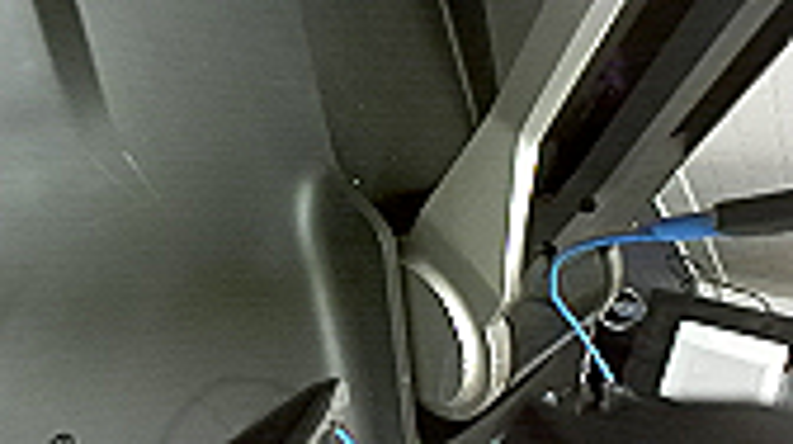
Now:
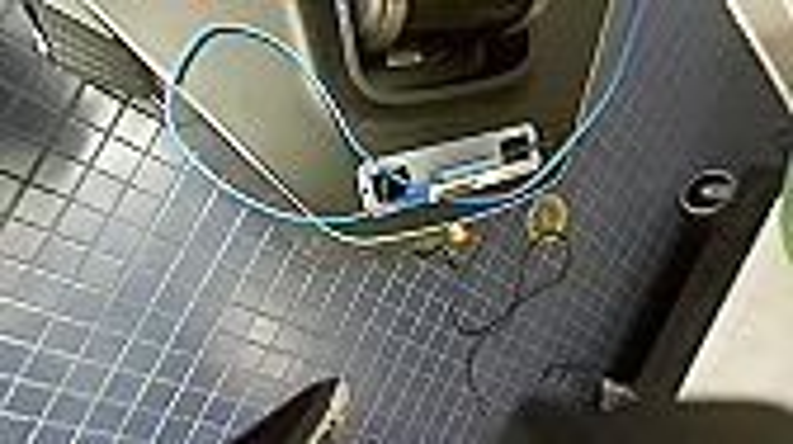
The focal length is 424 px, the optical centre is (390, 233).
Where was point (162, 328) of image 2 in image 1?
out of view
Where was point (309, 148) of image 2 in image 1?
out of view
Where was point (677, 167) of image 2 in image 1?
hidden
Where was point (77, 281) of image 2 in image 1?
out of view
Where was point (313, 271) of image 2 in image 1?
out of view
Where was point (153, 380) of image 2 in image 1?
out of view
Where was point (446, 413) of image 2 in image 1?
out of view
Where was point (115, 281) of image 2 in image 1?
out of view
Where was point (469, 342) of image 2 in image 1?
out of view
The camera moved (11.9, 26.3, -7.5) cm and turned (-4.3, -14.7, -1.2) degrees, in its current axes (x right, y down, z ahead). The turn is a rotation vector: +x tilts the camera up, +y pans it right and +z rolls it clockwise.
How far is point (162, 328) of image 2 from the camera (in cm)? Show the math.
Match in image 1: out of view, so can't triangulate
Estimated depth ≈ 66.0 cm
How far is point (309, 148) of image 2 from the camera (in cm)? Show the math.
Match in image 1: out of view, so can't triangulate
Estimated depth ≈ 38.2 cm
